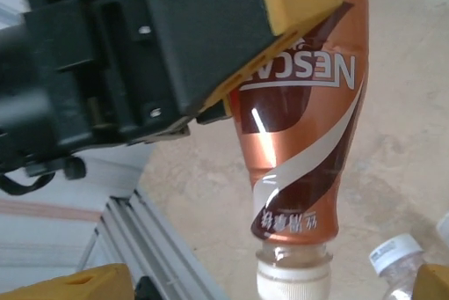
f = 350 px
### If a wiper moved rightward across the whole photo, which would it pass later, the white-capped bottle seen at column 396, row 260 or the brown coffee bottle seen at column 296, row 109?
The white-capped bottle

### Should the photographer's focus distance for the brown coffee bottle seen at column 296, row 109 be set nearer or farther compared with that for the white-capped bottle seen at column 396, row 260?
Nearer

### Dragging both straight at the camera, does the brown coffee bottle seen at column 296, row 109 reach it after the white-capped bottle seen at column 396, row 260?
No

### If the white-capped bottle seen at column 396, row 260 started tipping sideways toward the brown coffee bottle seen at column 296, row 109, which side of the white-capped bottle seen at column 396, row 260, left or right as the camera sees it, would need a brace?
Left

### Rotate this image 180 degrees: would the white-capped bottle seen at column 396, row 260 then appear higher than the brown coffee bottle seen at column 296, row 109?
Yes

